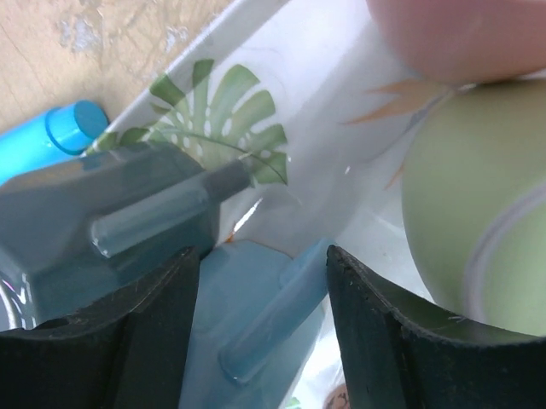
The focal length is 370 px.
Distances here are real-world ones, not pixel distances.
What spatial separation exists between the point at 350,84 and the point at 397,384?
133mm

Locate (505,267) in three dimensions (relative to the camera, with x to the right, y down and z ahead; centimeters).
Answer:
(4.6, 1.3, 7.4)

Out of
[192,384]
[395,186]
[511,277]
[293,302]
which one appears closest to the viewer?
[511,277]

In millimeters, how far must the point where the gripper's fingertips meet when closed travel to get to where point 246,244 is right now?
63

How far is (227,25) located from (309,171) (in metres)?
0.078

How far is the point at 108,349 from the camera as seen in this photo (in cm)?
6.4

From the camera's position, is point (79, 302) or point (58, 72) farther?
point (58, 72)

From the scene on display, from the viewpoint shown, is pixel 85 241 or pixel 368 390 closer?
pixel 368 390

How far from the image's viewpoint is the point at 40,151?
0.214 metres

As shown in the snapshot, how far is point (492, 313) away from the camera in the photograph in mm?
78

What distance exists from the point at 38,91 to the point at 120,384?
236mm

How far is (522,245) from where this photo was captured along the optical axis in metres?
0.072

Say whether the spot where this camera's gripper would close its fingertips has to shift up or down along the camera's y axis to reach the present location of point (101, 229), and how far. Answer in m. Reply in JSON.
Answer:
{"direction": "up", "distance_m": 0.019}

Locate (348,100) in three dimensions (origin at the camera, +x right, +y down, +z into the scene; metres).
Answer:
(0.035, -0.048, 0.171)

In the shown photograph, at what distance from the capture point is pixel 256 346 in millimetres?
132

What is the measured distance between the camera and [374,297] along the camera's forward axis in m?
0.091

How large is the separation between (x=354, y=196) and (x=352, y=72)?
0.058 metres

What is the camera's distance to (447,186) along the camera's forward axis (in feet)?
0.307

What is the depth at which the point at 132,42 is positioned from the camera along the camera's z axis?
20.4 centimetres

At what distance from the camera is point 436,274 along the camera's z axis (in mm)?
96

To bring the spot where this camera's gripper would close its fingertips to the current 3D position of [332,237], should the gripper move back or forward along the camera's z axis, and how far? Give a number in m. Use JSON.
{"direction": "forward", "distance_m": 0.046}

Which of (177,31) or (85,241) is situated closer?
(85,241)

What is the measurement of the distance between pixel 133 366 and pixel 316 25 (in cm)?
15.4

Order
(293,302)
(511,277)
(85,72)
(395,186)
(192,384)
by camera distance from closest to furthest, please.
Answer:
(511,277) → (192,384) → (293,302) → (395,186) → (85,72)

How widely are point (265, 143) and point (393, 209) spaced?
0.234ft

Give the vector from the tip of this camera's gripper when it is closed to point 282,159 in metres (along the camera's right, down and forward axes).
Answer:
(0.010, -0.051, 0.043)

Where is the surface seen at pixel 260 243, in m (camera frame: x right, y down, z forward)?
(-0.007, 0.022, 0.210)
